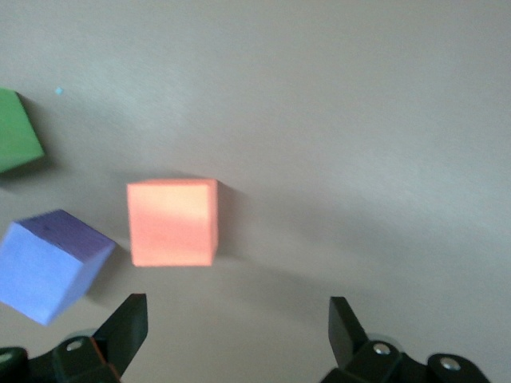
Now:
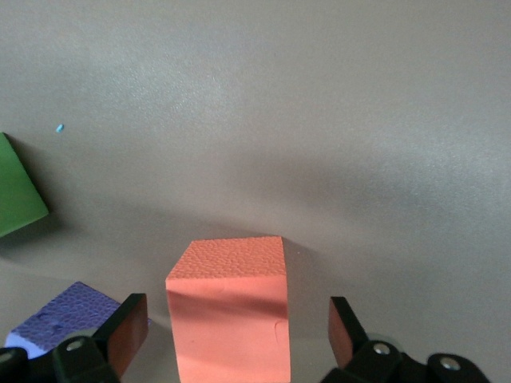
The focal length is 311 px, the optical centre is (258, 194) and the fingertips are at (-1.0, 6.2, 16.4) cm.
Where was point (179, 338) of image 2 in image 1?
[134, 230]
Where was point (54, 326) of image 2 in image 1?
[44, 227]
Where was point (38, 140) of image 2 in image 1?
[40, 98]
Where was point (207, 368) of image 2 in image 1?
[154, 252]
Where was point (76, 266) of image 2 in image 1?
[60, 196]
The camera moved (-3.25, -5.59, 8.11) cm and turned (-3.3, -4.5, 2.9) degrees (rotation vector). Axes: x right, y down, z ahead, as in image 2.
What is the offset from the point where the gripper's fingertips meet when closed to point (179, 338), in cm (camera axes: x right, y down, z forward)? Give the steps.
Same point in image 1: (134, 230)
Lens distortion: small
Without the rotation = (134, 230) rotated by (3.3, 4.5, -2.9) degrees = (164, 217)
Shift in y = 217 - 338 = -121 px
Pixels from centre = 217 - 194 = 23 px
Depth = (focal length * move down - pixels from centre * move ahead) / shift = (311 * (-5.59) - 23 * 8.11) / (-121) = (-1738.49 - 186.53) / (-121) = -1925.02 / (-121) = 15.9 cm
Right of the camera = (x - centre x) * depth / focal length = (179 - 258) * 15.9 / 311 = -4.0 cm
Down from the camera = (y - centre y) * depth / focal length = (338 - 194) * 15.9 / 311 = 7.4 cm
Offset = (right, down, depth) - fingertips = (-4.0, 7.4, 15.9) - (-1.0, 6.2, 16.4) = (-3.0, 1.2, -0.5) cm
Between the fingers? maybe
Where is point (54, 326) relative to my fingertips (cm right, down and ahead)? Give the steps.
Same point in image 1: (44, 227)
Lens distortion: small
Without the rotation = (44, 227) rotated by (3.3, 4.5, -2.9) degrees = (81, 217)
Shift in y = 217 - 326 = -109 px
Pixels from centre = 217 - 194 = 23 px
Depth = (focal length * move down - pixels from centre * move ahead) / shift = (311 * (-5.59) - 23 * 8.11) / (-109) = (-1738.49 - 186.53) / (-109) = -1925.02 / (-109) = 17.7 cm
Right of the camera = (x - centre x) * depth / focal length = (54 - 258) * 17.7 / 311 = -11.6 cm
Down from the camera = (y - centre y) * depth / focal length = (326 - 194) * 17.7 / 311 = 7.5 cm
Offset = (right, down, depth) - fingertips = (-11.6, 7.5, 17.7) - (-1.0, 6.2, 16.4) = (-10.6, 1.3, 1.3) cm
Between the fingers? no
